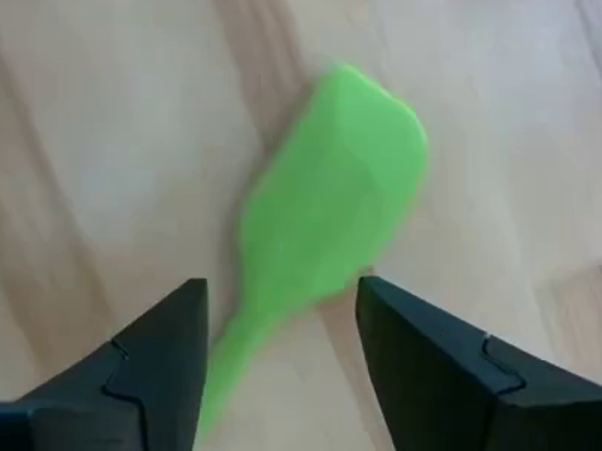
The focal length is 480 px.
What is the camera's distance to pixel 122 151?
129 millimetres

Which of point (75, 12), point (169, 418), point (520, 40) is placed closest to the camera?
point (169, 418)

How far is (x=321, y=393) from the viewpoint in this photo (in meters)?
0.144

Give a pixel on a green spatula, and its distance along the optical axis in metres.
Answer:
(327,224), 0.139 metres

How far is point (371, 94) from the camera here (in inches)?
5.40

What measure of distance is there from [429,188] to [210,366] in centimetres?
8.2

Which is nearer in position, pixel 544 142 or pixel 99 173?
pixel 99 173

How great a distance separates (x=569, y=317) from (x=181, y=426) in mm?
128

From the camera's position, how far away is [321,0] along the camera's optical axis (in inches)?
5.30

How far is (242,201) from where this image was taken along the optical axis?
0.447 feet

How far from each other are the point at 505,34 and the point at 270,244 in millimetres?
91

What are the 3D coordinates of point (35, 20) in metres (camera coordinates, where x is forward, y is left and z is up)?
(0.121, 0.071, 0.055)

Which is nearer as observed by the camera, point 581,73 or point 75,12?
point 75,12

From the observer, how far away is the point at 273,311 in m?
0.139

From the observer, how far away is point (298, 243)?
5.44 inches

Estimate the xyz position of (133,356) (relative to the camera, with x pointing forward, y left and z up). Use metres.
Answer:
(0.066, 0.024, -0.018)

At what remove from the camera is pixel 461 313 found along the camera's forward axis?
0.150 m

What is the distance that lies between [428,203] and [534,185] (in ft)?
0.108
